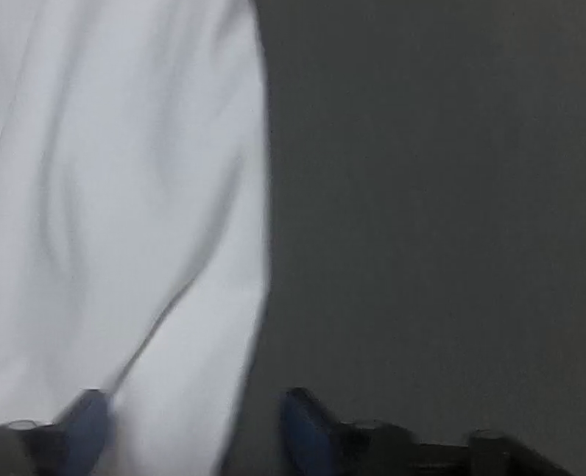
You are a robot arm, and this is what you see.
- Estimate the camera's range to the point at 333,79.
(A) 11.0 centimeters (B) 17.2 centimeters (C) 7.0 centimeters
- (B)
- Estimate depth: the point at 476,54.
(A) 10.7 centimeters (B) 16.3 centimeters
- (B)
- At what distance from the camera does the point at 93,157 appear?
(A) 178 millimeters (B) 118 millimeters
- (A)
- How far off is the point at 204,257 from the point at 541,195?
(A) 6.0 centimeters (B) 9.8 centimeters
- (B)
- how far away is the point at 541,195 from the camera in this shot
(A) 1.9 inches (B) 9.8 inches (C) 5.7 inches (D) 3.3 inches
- (C)
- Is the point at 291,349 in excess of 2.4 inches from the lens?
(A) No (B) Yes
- (B)
